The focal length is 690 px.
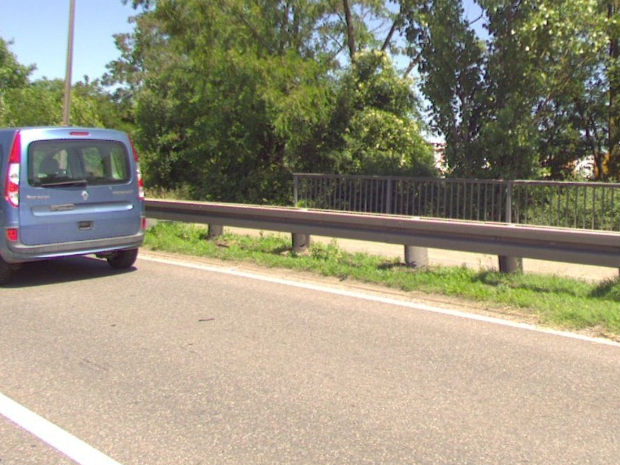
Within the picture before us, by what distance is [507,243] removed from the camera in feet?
22.0

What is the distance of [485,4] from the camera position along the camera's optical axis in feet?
31.2

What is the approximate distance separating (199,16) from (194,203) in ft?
14.7

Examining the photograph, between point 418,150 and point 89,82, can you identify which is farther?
point 89,82

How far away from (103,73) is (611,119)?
2605 centimetres

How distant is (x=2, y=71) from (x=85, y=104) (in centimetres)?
2209

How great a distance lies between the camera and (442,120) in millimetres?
11469

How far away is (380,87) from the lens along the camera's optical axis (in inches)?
584

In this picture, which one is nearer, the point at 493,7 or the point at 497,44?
the point at 493,7

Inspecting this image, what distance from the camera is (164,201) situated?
852 cm

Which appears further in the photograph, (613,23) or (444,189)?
(444,189)

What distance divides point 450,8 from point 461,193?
293 centimetres

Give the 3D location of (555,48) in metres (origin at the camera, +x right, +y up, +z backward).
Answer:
(3.47, 2.52, -9.29)

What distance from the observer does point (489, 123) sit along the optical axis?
1100cm

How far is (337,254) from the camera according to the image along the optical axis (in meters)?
8.92

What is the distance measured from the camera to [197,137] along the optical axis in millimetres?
18432

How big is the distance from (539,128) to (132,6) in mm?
31947

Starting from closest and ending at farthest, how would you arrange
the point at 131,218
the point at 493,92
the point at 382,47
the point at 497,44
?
1. the point at 131,218
2. the point at 497,44
3. the point at 493,92
4. the point at 382,47

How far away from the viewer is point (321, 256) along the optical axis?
350 inches

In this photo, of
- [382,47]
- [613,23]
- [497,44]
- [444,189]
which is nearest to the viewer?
[613,23]

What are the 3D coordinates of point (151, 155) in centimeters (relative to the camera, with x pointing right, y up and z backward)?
(-182, 89, -843)

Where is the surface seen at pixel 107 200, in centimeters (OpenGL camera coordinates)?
(-215, 36, -792)

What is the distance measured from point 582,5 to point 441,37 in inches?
85.3
